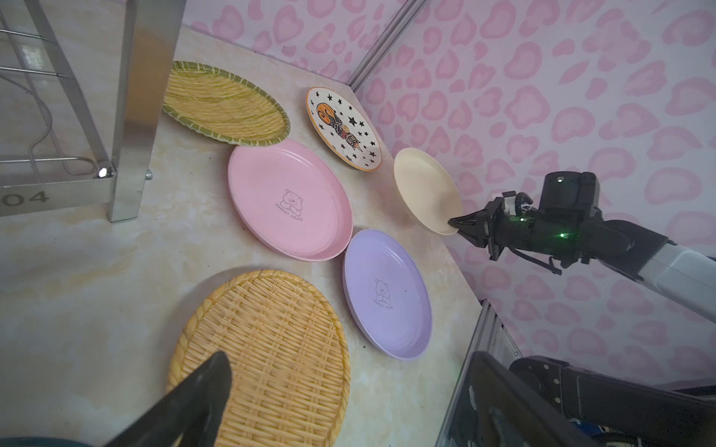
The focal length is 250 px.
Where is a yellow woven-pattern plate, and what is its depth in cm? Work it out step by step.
Location: (267, 319)
Edges: (172, 358), (348, 358)
Size in pixels = 348 - 172 = 176 px
Actual size ≈ 17.5 cm
Distance from the camera = focal length * actual size / size in pixels = 250 * 17.5 / 176 = 24.9 cm
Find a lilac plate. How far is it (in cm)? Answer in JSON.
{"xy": [386, 294], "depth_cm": 42.7}
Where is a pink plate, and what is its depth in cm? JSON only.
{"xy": [289, 197], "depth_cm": 37.8}
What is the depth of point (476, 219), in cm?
46.8
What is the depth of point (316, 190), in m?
0.427
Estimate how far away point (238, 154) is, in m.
0.330
